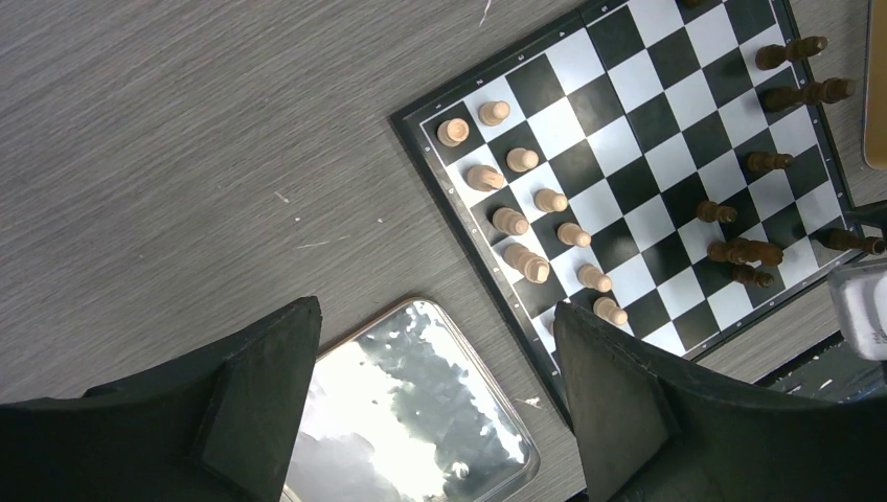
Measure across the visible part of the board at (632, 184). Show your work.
True size: about 23.8 cm
Edge pixels: (480, 273), (762, 110)
Size in pixels = sqrt((762 - 480)^2 + (273 - 110)^2) = 326 px
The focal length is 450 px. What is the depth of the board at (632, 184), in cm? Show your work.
Distance from the camera = focal length * true size / size in pixels = 450 * 23.8 / 326 = 32.9 cm
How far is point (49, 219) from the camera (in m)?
0.286
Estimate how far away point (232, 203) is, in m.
0.301
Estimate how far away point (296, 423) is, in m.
0.125
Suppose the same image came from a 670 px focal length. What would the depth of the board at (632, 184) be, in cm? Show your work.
Distance from the camera = focal length * true size / size in pixels = 670 * 23.8 / 326 = 48.9 cm
